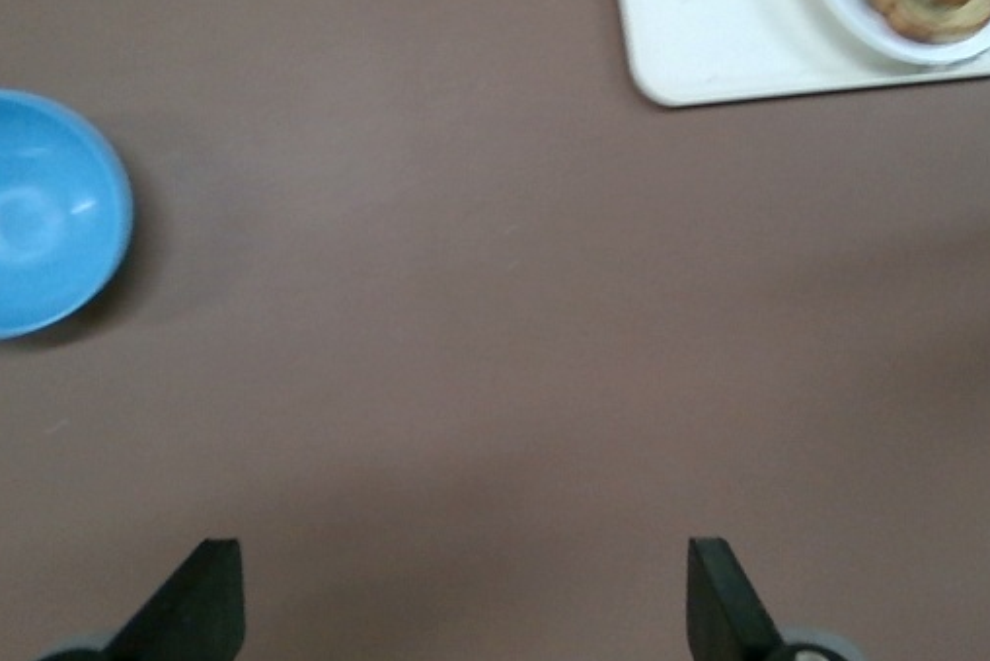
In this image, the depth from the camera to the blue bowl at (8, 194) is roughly 44.3 cm.
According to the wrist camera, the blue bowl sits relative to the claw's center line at 8.2 cm up.
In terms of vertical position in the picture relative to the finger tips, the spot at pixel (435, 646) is further down.
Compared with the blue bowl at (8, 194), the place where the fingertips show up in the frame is lower.
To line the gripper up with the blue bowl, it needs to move 28.9 cm to the left.
